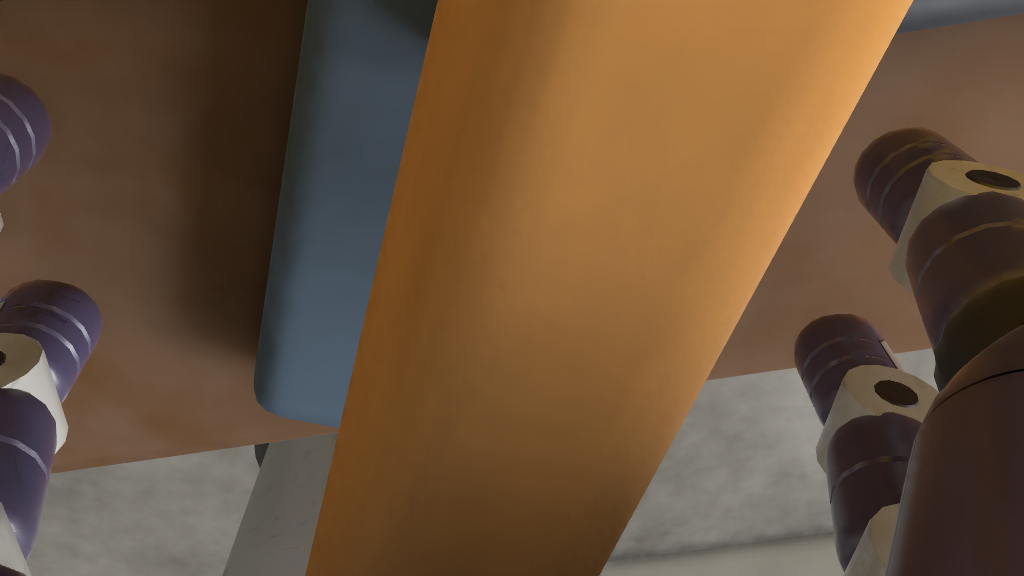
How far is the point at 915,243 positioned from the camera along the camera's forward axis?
15.1cm

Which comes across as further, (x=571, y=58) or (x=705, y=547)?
(x=705, y=547)

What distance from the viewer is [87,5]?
198mm

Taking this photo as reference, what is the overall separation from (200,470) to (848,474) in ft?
4.62

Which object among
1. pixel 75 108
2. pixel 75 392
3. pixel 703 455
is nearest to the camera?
pixel 75 108

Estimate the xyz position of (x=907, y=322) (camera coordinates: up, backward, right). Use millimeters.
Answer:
(-13, -266, 148)

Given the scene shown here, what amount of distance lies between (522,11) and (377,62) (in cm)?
15.3

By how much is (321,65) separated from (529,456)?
0.15 meters

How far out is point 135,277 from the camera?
9.55 inches

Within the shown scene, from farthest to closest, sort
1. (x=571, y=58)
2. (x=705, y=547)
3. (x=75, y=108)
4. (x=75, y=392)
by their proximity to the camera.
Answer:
(x=705, y=547)
(x=75, y=392)
(x=75, y=108)
(x=571, y=58)

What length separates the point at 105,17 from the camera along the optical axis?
0.20 metres

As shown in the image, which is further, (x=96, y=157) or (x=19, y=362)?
(x=96, y=157)

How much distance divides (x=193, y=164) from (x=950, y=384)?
8.24 inches

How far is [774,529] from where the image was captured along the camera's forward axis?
1.52 meters

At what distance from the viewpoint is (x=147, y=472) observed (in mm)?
1363

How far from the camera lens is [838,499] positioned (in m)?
0.17

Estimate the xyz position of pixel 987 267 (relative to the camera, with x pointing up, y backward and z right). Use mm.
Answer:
(4, -123, 82)

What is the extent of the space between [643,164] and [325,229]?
0.17 m

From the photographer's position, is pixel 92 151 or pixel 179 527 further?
pixel 179 527

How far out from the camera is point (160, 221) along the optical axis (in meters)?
0.23

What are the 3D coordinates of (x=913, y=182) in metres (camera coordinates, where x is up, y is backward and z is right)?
(0.025, -0.167, 0.094)

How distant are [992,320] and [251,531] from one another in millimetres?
431

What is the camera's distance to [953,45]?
0.702ft
